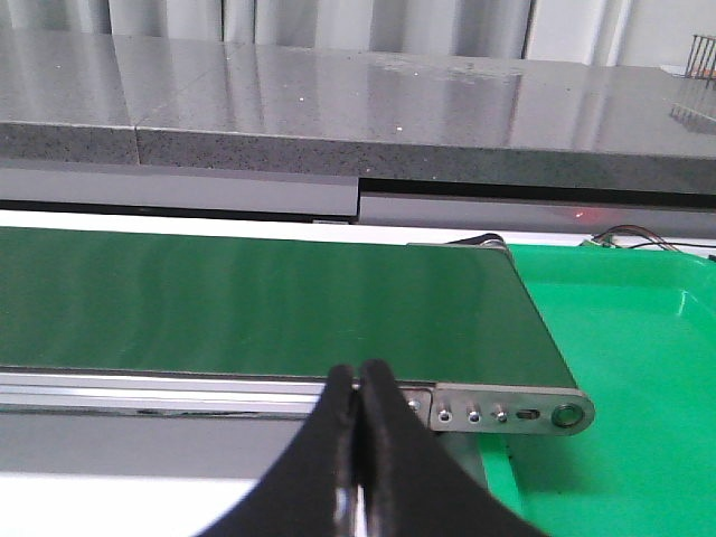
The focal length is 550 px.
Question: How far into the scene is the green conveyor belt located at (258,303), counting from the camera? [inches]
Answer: Approx. 13.1 in.

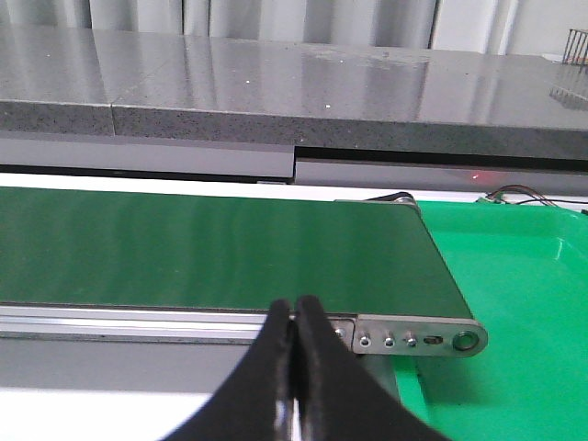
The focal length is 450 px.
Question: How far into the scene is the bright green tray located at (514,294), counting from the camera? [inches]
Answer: Approx. 16.5 in.

